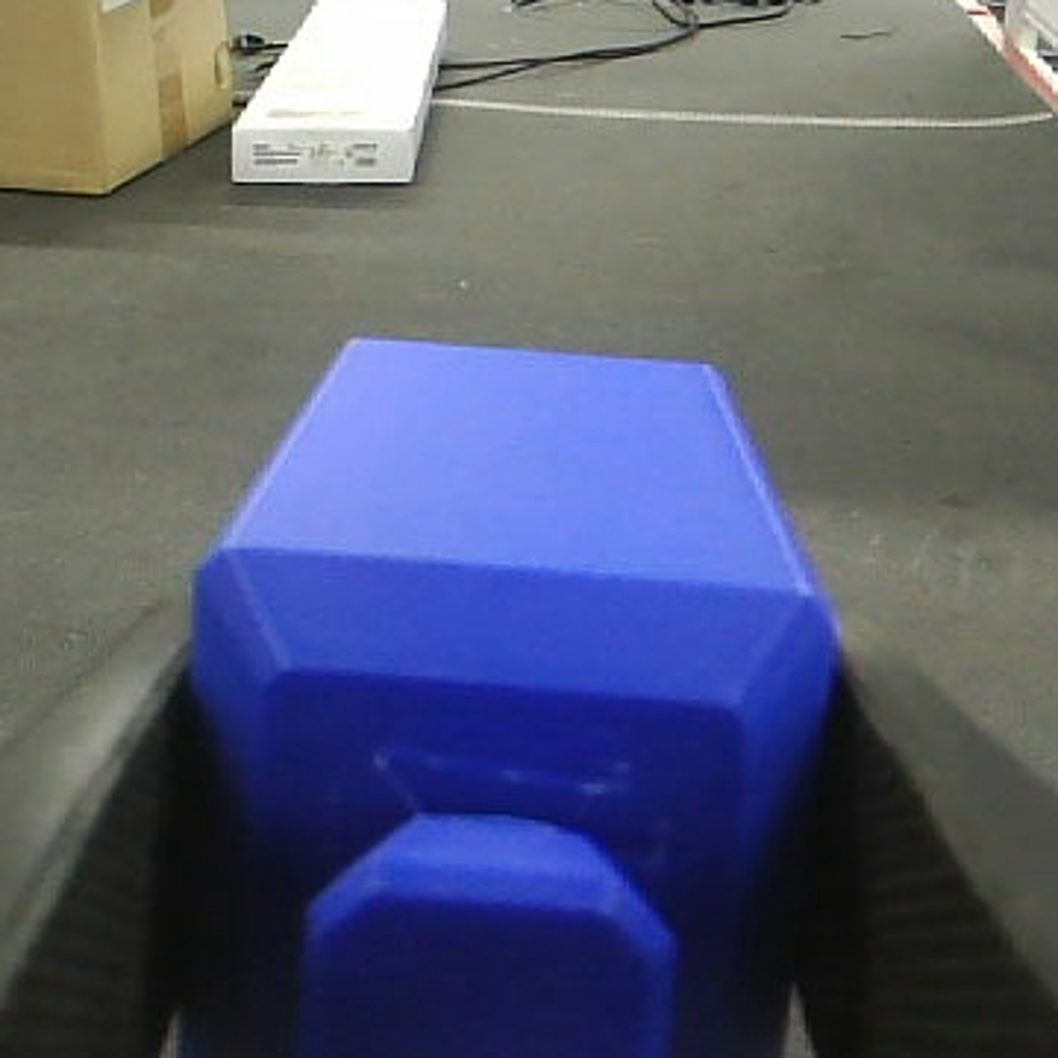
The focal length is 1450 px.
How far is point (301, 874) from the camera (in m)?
0.096
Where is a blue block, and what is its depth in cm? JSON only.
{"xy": [506, 586], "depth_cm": 9.8}
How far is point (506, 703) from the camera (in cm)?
9.1
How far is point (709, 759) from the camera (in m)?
0.092
